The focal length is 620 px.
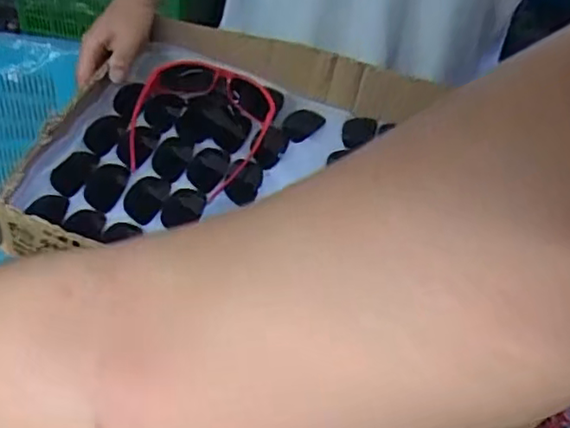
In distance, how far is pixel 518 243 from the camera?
0.19 meters

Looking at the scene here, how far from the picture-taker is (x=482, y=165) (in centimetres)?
20.3

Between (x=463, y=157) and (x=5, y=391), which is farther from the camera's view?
(x=5, y=391)

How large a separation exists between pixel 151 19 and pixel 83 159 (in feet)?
0.56

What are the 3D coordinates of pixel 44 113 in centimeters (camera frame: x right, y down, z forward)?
(-40.8, -17.0, 101.1)

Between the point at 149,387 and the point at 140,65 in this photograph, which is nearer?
the point at 149,387

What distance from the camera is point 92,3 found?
6.545 feet

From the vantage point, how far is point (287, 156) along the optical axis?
23.96 inches

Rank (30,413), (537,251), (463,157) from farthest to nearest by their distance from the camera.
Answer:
(30,413), (463,157), (537,251)

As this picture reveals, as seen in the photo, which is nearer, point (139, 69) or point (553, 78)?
point (553, 78)

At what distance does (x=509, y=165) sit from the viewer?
0.20m

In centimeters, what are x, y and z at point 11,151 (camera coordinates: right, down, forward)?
(-47.8, -11.0, 103.5)

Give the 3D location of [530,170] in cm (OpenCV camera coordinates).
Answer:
(7.3, -1.3, 19.7)

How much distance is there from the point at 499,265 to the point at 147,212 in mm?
374

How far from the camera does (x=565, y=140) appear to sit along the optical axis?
195 mm

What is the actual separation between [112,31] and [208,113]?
12.3cm

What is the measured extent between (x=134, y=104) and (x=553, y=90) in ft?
1.56

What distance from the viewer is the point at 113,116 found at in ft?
1.95

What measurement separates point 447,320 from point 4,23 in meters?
2.25

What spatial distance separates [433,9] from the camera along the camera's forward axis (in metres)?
0.65

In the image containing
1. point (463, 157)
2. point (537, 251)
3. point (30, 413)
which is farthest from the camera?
point (30, 413)

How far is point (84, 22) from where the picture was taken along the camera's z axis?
2.12 metres

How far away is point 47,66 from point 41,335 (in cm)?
79.7
